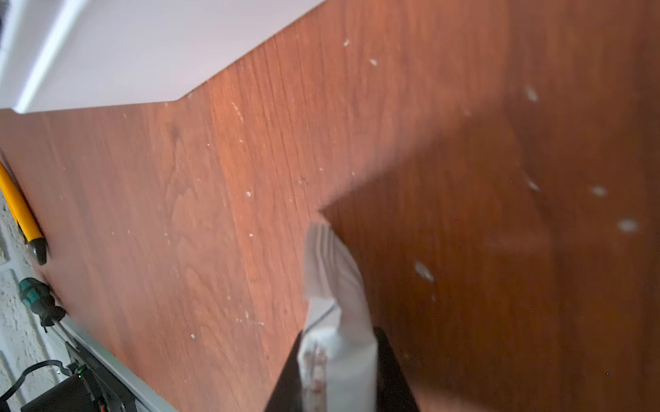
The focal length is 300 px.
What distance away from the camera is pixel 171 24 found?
0.069 m

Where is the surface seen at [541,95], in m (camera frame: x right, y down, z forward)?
(0.042, -0.021, 0.057)

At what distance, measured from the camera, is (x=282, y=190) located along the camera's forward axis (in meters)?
0.111

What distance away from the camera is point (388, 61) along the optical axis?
7.3 cm

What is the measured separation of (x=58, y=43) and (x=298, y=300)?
3.95 inches

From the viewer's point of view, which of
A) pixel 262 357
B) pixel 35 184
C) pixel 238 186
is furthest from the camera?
pixel 35 184

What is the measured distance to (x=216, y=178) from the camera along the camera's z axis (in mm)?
136

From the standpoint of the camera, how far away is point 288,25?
88mm

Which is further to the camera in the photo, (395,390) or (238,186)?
(238,186)

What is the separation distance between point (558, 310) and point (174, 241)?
0.594 ft

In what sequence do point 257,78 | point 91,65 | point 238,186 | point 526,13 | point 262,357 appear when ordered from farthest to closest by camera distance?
point 262,357, point 238,186, point 257,78, point 91,65, point 526,13

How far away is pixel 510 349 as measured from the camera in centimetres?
7.6

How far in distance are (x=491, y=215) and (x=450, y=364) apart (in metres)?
0.044

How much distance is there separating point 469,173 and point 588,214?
24 mm

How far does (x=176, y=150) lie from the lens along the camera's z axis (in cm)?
15.0

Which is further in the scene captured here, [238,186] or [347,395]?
[238,186]

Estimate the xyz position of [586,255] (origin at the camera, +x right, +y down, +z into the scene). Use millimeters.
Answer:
(53, 9, 61)

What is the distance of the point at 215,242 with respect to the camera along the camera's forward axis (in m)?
0.152

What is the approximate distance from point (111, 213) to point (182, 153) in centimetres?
12.4

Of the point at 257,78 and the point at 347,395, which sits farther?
the point at 257,78

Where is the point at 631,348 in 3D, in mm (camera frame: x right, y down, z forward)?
(62, 27, 62)

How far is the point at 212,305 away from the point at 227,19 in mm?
142

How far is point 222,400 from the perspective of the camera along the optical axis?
0.664ft
